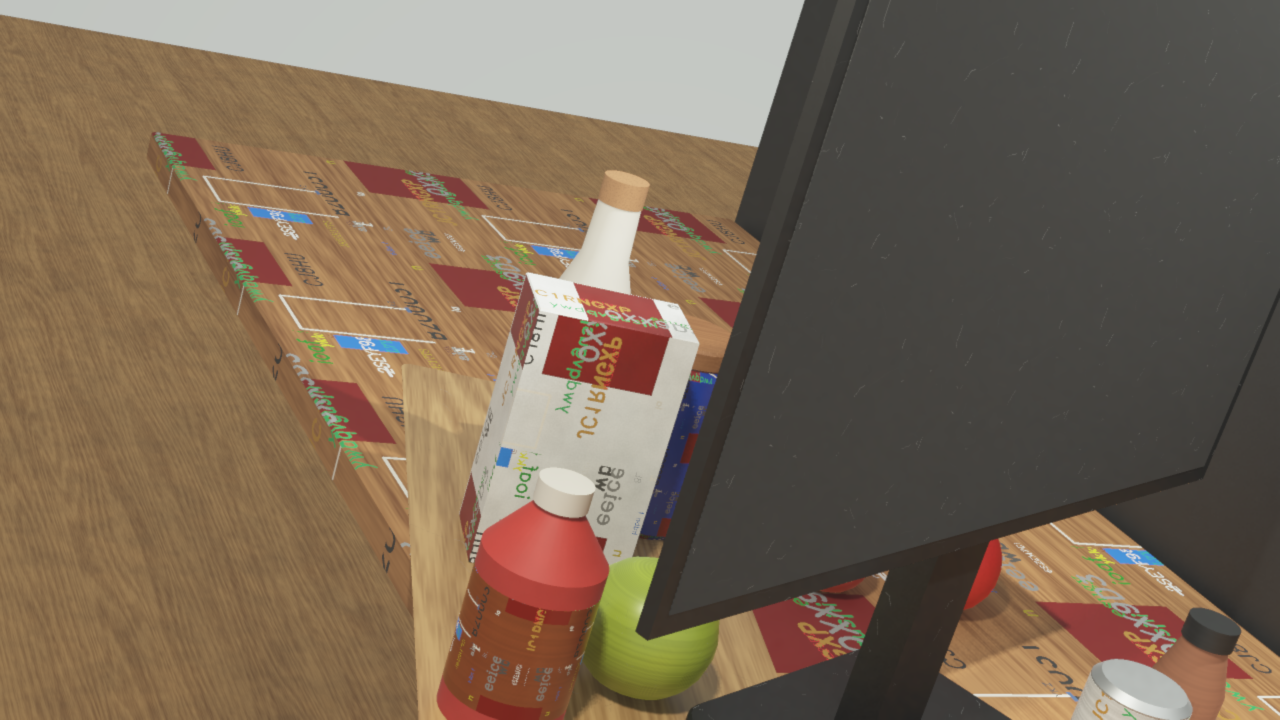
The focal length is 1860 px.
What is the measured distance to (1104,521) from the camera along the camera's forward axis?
154.7 cm

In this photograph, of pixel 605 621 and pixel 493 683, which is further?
pixel 605 621

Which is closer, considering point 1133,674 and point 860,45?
point 860,45

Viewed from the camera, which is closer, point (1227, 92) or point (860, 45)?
point (860, 45)

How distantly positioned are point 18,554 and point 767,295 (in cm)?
203.8

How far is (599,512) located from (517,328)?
12.5cm

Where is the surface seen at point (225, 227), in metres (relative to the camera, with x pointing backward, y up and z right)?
(-1.606, 0.114, -0.358)

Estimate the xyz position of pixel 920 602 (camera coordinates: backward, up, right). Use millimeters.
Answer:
(-1020, -133, 154)

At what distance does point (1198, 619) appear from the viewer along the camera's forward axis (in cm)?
104.2

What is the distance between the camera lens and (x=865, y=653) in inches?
41.18

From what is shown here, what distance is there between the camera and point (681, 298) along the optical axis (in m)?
1.790

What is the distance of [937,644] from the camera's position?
106.1 centimetres

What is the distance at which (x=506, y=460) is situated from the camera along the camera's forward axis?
113.1 centimetres

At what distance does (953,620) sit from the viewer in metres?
1.063

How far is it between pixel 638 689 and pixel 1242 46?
0.475m

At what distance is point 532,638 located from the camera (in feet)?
3.118

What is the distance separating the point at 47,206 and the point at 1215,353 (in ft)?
10.358

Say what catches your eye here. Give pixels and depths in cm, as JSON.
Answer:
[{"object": "box", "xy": [581, 406], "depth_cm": 112.6}]
